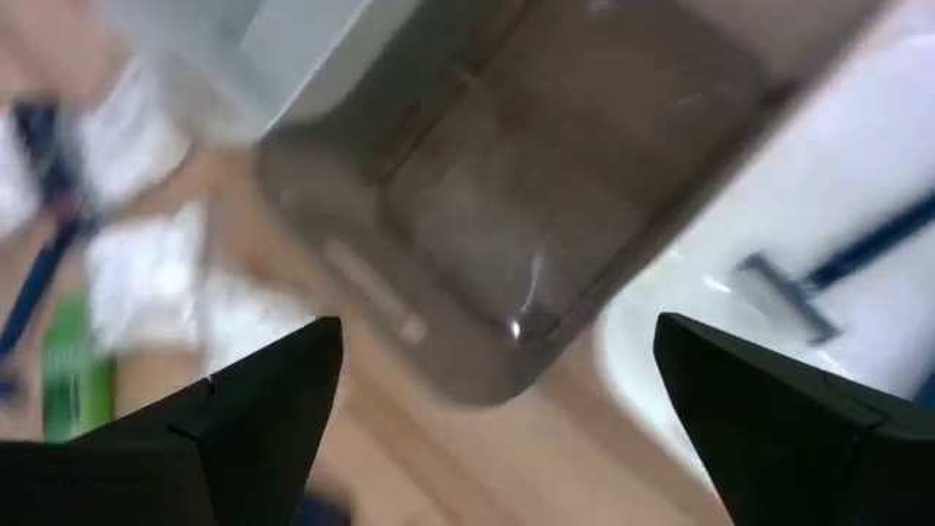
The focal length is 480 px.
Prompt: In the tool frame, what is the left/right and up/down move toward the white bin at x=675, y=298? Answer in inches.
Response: Move the gripper 3.2 inches right and 1.3 inches down.

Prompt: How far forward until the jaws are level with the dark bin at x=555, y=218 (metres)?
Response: 0.127 metres.

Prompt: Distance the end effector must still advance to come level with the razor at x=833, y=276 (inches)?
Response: 3.1 inches from the fingertips.

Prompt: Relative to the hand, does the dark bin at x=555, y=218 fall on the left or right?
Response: Going by the photo, right.

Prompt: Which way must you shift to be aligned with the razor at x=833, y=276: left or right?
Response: Confirmed: right.

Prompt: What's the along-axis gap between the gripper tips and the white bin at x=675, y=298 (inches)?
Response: Approximately 3.7 inches.

